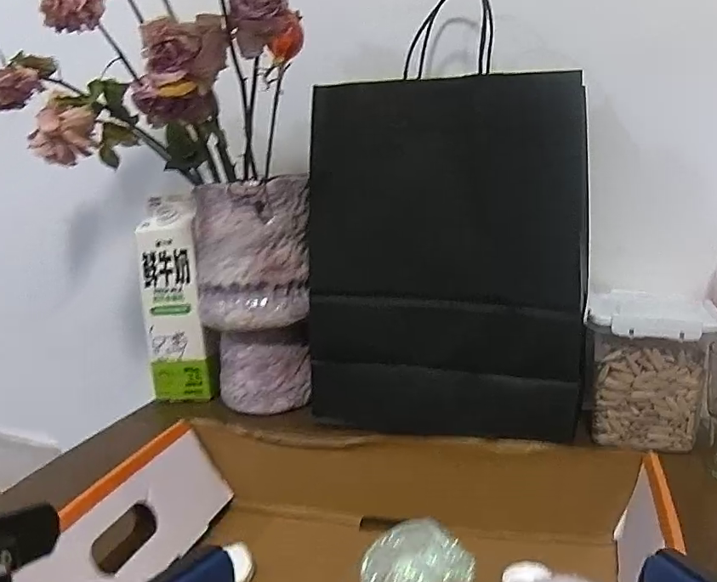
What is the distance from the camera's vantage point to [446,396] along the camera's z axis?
0.564m

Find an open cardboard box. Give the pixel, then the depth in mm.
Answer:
(441, 469), 402 mm

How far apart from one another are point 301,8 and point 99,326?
529mm

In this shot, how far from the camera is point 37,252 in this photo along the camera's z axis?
36.25 inches

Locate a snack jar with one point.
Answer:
(650, 372)

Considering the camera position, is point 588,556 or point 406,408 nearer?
point 588,556

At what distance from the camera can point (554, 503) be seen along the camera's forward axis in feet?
1.251

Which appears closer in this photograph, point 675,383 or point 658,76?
point 675,383

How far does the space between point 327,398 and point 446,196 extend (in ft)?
0.744

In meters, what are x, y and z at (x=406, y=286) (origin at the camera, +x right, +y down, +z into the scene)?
(0.043, -0.004, 0.569)

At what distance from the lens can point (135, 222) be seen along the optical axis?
2.713ft

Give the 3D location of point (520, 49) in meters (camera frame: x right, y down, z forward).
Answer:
(0.154, -0.250, 0.595)

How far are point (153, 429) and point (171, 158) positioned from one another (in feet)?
0.923

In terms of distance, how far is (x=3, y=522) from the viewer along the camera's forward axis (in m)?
0.171

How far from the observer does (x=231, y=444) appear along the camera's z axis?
0.448 m

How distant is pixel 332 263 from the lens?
0.594m

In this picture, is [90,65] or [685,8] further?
[90,65]

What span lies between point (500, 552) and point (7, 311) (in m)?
0.940

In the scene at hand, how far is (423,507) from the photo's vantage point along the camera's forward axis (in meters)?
0.412

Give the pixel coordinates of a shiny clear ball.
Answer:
[415,579]
